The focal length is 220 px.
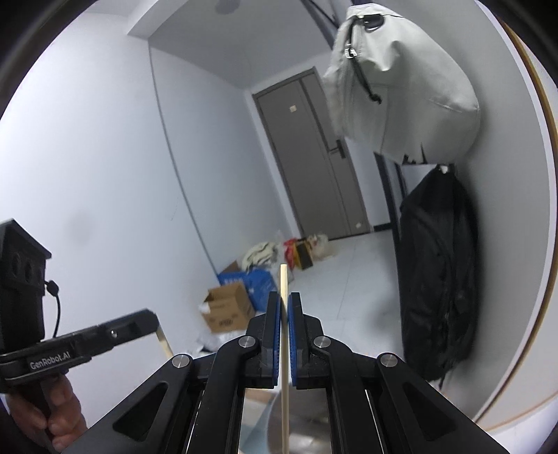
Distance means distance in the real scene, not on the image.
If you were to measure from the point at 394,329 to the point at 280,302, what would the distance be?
1039mm

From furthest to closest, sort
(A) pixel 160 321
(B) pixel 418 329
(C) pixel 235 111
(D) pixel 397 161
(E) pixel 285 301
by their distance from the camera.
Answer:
(C) pixel 235 111
(A) pixel 160 321
(B) pixel 418 329
(D) pixel 397 161
(E) pixel 285 301

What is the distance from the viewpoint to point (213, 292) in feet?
4.083

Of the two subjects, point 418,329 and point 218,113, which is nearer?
point 418,329

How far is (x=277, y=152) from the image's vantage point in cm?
236.7

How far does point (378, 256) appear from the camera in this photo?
170.8cm

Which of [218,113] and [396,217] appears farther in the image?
[218,113]

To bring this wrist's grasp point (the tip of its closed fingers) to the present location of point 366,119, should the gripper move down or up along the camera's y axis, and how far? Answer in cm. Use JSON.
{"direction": "up", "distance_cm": 19.9}

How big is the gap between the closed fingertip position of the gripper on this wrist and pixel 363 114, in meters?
0.249

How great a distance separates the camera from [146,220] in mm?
977

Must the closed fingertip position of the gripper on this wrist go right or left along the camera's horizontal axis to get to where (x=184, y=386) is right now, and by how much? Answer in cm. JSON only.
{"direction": "left", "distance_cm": 3.3}

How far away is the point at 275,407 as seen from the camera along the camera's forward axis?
0.205 m

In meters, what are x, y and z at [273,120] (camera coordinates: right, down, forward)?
(-0.133, -1.422, 2.228)

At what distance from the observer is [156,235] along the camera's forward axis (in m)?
1.019

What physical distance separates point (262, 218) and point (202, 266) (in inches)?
35.62

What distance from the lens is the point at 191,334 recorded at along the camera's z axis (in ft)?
3.524

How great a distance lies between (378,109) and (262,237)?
1800 millimetres

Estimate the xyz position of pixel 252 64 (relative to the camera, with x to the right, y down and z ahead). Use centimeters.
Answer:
(-37.5, -204.1, 182.2)

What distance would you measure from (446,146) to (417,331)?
0.331 m

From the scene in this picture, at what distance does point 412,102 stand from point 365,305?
117.6cm

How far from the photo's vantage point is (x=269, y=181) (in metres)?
2.333

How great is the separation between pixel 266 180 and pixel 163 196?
1359mm

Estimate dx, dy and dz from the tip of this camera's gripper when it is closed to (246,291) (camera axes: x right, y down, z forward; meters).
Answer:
(-0.236, 0.261, 1.158)

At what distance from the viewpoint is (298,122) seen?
2137 mm

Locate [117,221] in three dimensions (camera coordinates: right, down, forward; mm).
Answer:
(-818, -101, 816)

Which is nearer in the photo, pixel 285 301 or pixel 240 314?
pixel 285 301

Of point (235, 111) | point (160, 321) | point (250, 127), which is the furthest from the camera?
point (250, 127)
